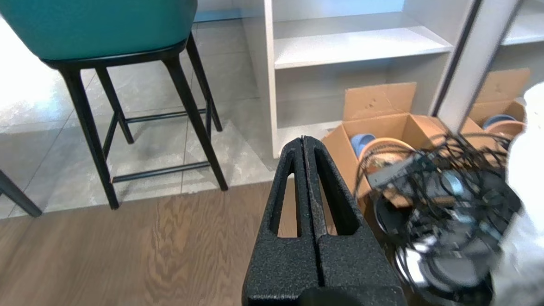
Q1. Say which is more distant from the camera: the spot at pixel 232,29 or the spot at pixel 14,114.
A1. My answer is the spot at pixel 232,29.

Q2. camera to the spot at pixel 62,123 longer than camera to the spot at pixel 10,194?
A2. Yes.

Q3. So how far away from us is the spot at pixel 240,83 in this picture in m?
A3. I'd say 1.72 m.

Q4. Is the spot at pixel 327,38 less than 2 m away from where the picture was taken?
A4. Yes.

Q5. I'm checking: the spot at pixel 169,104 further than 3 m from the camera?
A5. No.

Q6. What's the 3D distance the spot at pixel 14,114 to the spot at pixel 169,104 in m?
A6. Approximately 0.79 m.

